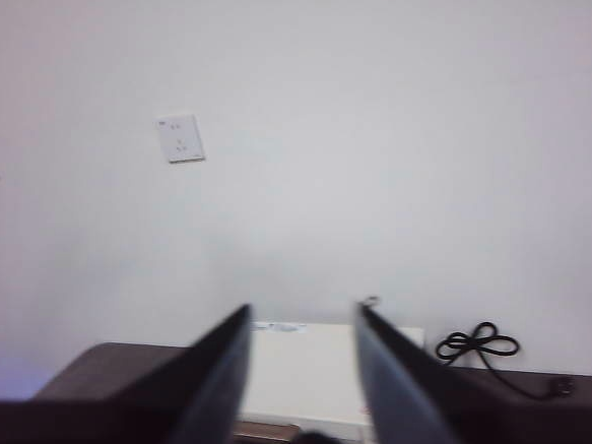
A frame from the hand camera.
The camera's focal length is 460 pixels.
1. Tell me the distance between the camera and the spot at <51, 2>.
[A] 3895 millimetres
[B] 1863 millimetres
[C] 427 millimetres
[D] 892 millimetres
D
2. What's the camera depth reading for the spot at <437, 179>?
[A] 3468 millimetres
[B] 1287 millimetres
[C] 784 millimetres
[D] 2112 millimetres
C
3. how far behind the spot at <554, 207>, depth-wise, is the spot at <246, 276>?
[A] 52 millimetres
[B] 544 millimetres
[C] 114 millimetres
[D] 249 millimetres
D
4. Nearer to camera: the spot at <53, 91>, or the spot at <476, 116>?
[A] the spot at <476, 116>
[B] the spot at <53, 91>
A
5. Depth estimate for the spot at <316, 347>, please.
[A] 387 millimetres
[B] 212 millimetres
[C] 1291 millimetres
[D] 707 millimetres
D
